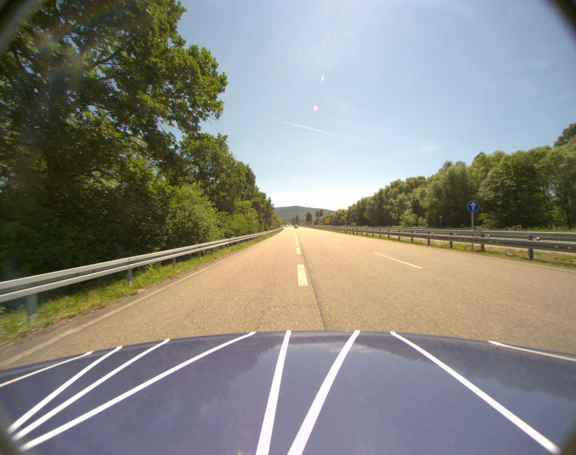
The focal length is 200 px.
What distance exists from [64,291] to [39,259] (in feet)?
7.28

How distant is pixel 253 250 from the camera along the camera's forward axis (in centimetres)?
1382

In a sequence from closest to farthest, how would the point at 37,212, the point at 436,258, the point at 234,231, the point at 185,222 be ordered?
the point at 37,212 < the point at 436,258 < the point at 185,222 < the point at 234,231

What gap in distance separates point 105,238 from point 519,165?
145 ft

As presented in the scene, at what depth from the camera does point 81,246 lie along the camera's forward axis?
243 inches

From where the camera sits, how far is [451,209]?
36954 mm

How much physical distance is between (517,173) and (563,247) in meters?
33.4

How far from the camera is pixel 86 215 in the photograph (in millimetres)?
6958

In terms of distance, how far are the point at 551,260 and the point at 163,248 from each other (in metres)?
16.2

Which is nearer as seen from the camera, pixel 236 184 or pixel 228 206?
pixel 228 206

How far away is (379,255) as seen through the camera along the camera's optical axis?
10.2m

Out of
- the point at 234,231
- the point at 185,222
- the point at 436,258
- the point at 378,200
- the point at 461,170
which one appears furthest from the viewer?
the point at 378,200

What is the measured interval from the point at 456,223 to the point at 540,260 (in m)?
37.6

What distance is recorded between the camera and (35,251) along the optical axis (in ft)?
17.2

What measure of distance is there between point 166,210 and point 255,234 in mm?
16860

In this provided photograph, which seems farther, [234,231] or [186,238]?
[234,231]

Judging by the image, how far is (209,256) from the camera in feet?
39.8

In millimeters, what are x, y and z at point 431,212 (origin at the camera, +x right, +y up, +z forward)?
(30321, 3763, 43068)

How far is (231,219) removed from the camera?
64.2 feet

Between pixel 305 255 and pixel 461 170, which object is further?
pixel 461 170

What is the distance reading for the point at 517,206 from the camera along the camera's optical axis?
92.9ft

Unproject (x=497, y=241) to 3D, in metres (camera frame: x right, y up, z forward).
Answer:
(9.15, -0.51, 8.86)

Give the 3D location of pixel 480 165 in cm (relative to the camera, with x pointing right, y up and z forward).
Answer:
(3617, 1221, 3831)
